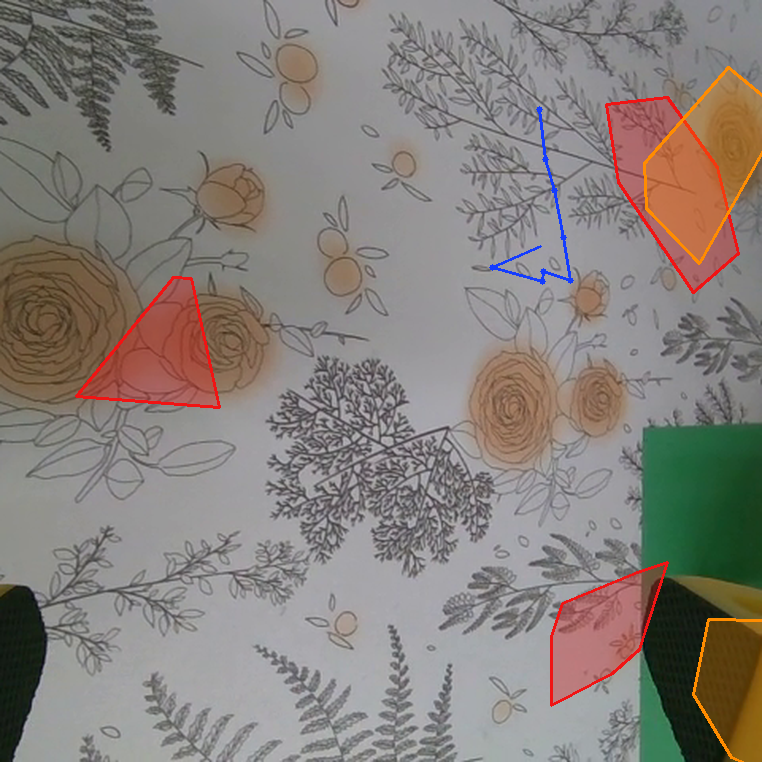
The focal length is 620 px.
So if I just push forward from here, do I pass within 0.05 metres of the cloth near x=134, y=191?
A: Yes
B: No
B
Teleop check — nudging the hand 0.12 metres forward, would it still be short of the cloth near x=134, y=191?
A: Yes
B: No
B
